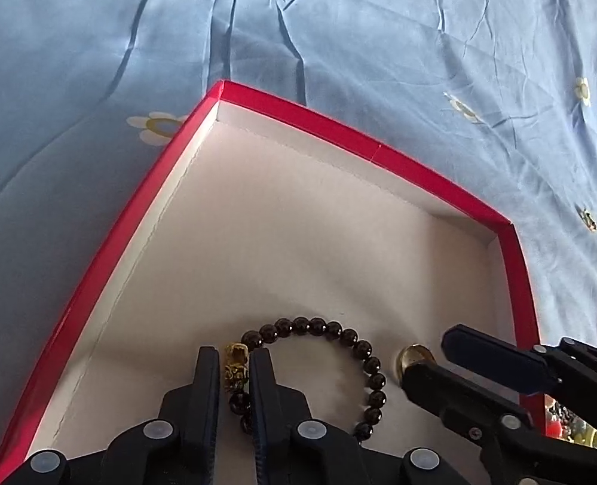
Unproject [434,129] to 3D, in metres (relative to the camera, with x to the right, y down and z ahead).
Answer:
(0.116, -0.093, 0.282)

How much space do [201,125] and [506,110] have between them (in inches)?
15.51

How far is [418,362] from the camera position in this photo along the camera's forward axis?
0.134m

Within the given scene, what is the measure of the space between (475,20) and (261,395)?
505 mm

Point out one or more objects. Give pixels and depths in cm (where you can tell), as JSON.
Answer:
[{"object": "wrinkled blue sheet", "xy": [11, 112], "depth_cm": 16.6}, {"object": "dark bead bracelet", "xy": [345, 336]}, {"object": "shallow red box", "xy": [106, 267], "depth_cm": 11.0}, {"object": "gold charm", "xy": [238, 372], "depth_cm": 12.4}, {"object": "gold ring", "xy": [411, 354]}]

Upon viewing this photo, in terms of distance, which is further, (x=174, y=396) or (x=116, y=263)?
(x=116, y=263)

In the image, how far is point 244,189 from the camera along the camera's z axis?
0.180 metres

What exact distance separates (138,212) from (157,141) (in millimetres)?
71

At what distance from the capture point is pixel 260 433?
0.078m

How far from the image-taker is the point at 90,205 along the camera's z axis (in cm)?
13.9

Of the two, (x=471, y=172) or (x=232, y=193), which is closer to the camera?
(x=232, y=193)

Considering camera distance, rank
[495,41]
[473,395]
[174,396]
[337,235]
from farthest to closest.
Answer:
[495,41], [337,235], [473,395], [174,396]

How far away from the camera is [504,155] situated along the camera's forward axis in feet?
1.069

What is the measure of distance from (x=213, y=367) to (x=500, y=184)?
0.876ft

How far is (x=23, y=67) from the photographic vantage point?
193 millimetres

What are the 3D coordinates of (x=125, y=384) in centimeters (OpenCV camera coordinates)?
(-5.8, 4.9, 10.9)

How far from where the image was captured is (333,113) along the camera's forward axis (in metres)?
0.258

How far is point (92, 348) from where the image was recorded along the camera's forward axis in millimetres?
110
